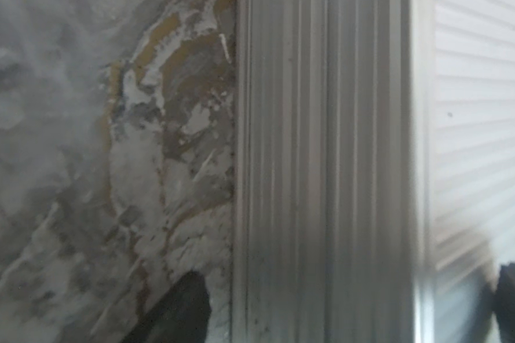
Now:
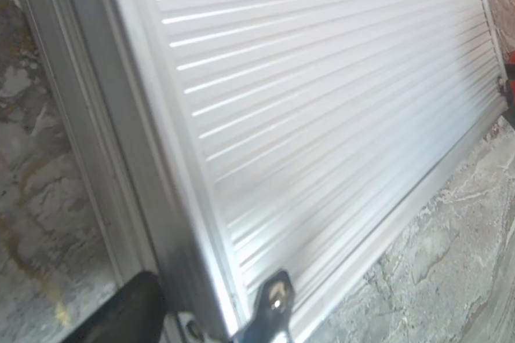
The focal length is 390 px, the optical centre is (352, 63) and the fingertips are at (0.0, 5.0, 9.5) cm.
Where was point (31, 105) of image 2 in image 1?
[202, 148]
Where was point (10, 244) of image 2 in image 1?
[140, 297]
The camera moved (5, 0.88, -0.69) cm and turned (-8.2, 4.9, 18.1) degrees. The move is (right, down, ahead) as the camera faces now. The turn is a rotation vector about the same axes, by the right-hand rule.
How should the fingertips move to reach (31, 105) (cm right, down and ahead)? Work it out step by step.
Same point in image 1: (202, 148)
Lens distortion: small
With the camera's turn undone = (202, 148) rotated by (8.2, -4.9, -18.1) degrees = (194, 141)
Disparity in x = 194 - 31 = 163 px
Pixels from centre = 194 - 352 = -158 px
Depth = (focal length × move right - pixels from centre × move ahead) / disparity = (390 × 5 - (-158) × (-0.69)) / 163 = (1950 - 109.02) / 163 = 1840.98 / 163 = 11.3 cm
Right of the camera = (x - centre x) × depth / focal length = (31 - 352) × 11.3 / 390 = -9.3 cm
Down from the camera = (y - centre y) × depth / focal length = (105 - 63) × 11.3 / 390 = 1.2 cm
From the fingertips = (right, down, depth) - fingertips = (-9.3, 1.2, 11.3) - (0.0, 5.0, 9.5) = (-9.3, -3.8, 1.8) cm
Is that point where the fingertips would close? no
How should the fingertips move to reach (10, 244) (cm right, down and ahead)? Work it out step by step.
Same point in image 1: (140, 297)
Lens distortion: small
With the camera's turn undone = (140, 297) rotated by (8.2, -4.9, -18.1) degrees = (188, 290)
Disparity in x = 188 - 10 = 178 px
Pixels from centre = 188 - 352 = -164 px
Depth = (focal length × move right - pixels from centre × move ahead) / disparity = (390 × 5 - (-164) × (-0.69)) / 178 = (1950 - 113.16) / 178 = 1836.84 / 178 = 10.3 cm
Right of the camera ≈ -9.1 cm
Down from the camera ≈ 4.5 cm
From the fingertips = (right, down, depth) - fingertips = (-9.1, 4.5, 10.3) - (0.0, 5.0, 9.5) = (-9.1, -0.5, 0.8) cm
Is that point where the fingertips would close? no
